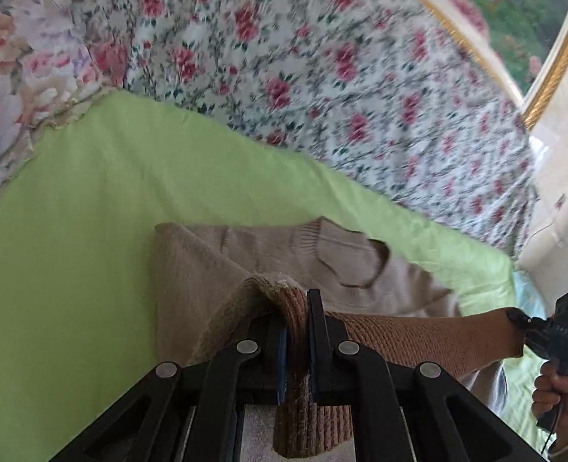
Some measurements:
Operator: whats closer to the camera the green sheet near (88, 248) or the floral quilt near (303, 47)
Robot: the green sheet
Operator: Is the collar near (348, 255) less than 20 cm from the camera?
Robot: no
Operator: I'm wondering how far the floral quilt near (303, 47) is from point (70, 242). I need it in cm.
Robot: 37.3 cm
